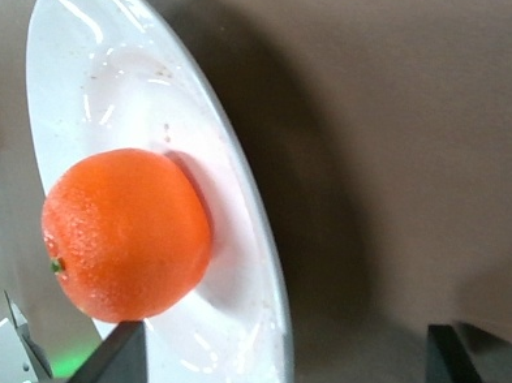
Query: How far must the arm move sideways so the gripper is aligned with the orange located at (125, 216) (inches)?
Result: Left: 2.5 inches.
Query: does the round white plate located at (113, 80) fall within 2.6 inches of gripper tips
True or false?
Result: False.
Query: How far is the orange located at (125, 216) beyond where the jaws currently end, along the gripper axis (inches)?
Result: 1.3 inches.
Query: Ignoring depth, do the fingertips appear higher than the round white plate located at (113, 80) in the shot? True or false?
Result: False.
